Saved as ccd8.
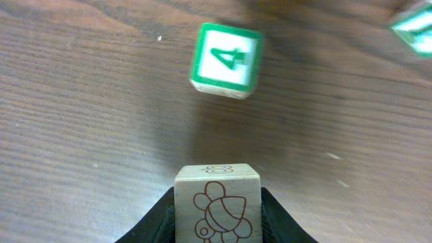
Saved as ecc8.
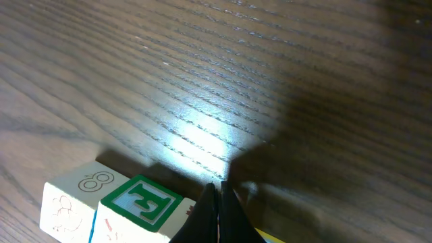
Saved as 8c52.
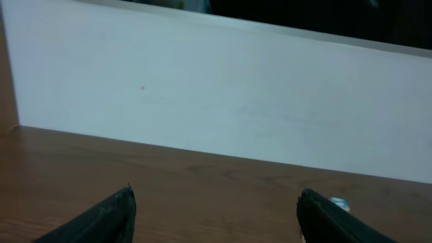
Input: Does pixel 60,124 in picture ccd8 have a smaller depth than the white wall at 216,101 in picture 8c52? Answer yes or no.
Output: yes
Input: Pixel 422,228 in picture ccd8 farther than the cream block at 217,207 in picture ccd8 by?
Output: about 0.054 m
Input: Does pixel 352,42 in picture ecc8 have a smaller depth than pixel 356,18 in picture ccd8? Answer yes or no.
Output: yes
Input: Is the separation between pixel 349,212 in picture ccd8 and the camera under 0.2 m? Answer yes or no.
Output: yes
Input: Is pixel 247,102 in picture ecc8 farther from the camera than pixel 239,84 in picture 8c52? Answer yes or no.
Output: no
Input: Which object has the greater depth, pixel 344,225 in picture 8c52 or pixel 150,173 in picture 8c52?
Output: pixel 150,173 in picture 8c52
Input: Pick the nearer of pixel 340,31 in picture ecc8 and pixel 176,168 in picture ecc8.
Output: pixel 340,31 in picture ecc8
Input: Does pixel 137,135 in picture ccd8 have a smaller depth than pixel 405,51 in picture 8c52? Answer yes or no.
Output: yes
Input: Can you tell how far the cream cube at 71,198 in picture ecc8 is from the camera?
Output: about 0.100 m
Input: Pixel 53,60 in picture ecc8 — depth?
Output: about 0.125 m
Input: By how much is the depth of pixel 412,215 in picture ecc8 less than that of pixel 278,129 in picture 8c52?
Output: 0.530 m
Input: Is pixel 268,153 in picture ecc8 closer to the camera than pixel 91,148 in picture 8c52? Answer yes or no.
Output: yes
